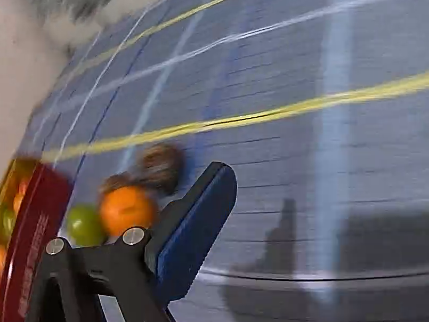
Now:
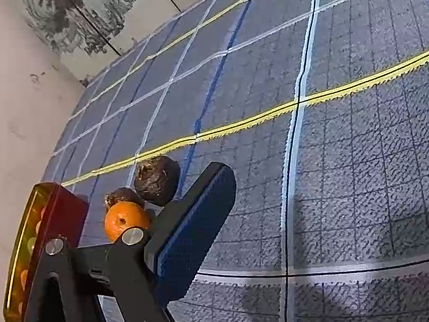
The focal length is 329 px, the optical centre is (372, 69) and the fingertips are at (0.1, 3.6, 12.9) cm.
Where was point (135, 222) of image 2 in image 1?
[139, 214]
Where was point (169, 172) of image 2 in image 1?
[177, 160]
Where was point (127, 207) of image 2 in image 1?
[130, 196]
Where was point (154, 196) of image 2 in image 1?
[161, 185]
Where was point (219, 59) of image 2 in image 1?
[230, 44]
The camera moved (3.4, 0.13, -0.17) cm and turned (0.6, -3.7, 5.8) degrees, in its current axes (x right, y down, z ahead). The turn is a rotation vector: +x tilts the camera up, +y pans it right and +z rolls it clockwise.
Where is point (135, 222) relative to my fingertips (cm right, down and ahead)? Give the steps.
In image 1: (139, 214)
Lens distortion: too large to triangulate
Depth ≈ 16.8 cm
Right of the camera ≈ -16.6 cm
Down from the camera ≈ 10.7 cm
Offset = (right, down, depth) - fingertips = (-16.6, 10.7, 16.8) - (0.1, 3.6, 12.9) = (-16.7, 7.1, 3.9) cm
Would closing now pinch that exact spot? no
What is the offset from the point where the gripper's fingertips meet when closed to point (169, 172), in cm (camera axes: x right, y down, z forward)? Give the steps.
In image 1: (177, 160)
Lens distortion: too large to triangulate
Depth ≈ 20.3 cm
Right of the camera ≈ -15.1 cm
Down from the camera ≈ 7.7 cm
Offset = (right, down, depth) - fingertips = (-15.1, 7.7, 20.3) - (0.1, 3.6, 12.9) = (-15.2, 4.1, 7.4) cm
Would closing now pinch that exact spot? no
